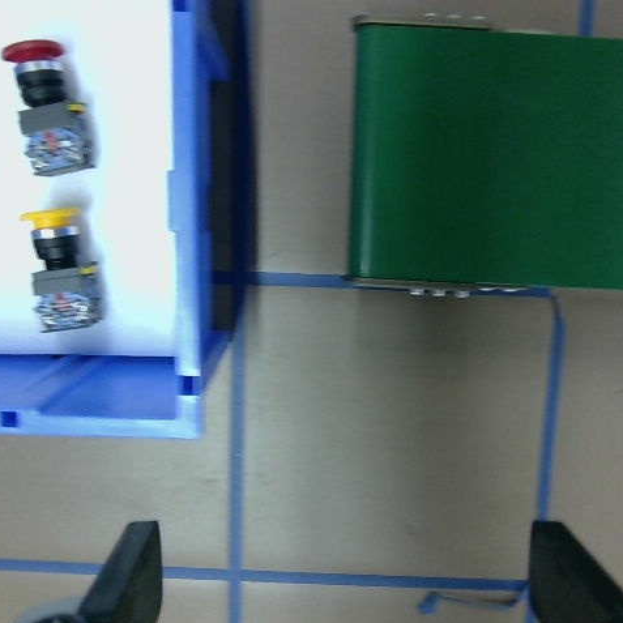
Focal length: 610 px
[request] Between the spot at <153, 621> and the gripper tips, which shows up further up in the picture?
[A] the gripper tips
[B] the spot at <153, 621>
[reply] [A]
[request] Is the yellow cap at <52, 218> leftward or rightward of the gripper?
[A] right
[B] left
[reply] [B]
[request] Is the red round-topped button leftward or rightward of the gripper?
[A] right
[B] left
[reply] [B]
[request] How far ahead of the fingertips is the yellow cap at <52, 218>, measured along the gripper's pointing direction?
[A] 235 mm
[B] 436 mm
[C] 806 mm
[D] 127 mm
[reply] [A]
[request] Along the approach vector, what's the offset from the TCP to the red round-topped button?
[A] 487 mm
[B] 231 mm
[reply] [B]
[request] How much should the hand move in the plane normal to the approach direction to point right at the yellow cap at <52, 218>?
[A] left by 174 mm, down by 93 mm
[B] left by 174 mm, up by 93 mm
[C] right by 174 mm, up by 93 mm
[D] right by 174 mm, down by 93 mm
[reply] [B]
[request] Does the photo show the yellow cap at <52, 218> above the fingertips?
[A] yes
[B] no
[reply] [A]
